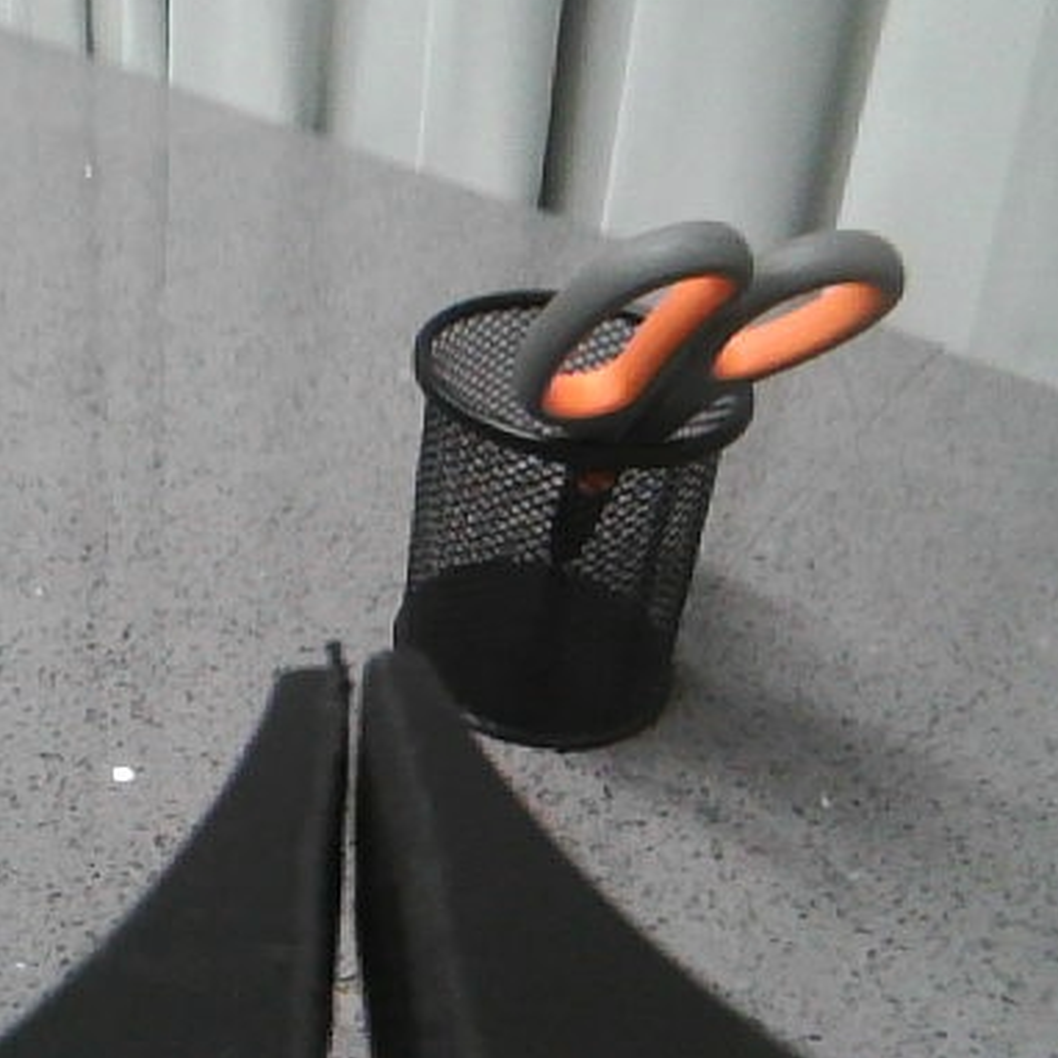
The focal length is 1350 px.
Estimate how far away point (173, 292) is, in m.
0.599
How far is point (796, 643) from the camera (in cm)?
42.2
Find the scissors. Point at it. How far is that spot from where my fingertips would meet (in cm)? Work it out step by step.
Where the fingertips would meet: pixel (367, 761), depth ≈ 11.7 cm
Scissors: pixel (710, 339), depth ≈ 29.0 cm
Ahead = object depth − fingertip depth = 29.0 − 11.7 = 17.3 cm
Right of the fingertips ≈ 7.4 cm
Down from the fingertips ≈ -4.3 cm
Straight-line distance = √(ahead² + right² + down²) = √(17.3² + 7.4² + (-4.3)²) = 19.3 cm
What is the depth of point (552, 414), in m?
0.308
